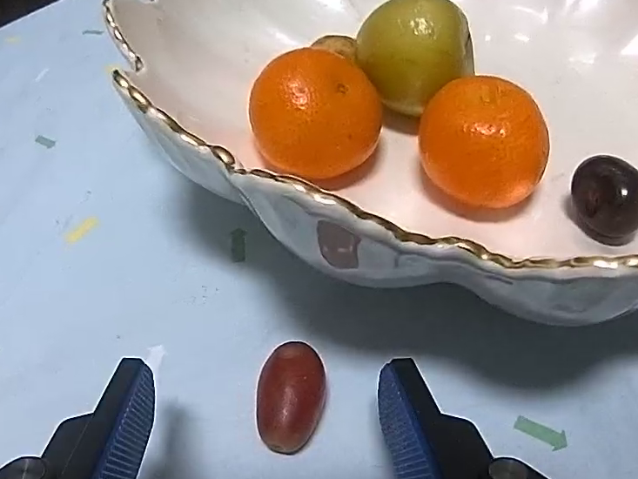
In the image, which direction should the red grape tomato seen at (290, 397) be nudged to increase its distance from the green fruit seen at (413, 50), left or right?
left
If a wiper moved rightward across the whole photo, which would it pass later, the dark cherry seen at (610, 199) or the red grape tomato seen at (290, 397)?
the dark cherry
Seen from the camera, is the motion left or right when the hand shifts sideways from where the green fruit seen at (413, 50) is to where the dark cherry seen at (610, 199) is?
right
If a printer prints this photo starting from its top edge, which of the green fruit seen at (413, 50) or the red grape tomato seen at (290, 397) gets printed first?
the green fruit
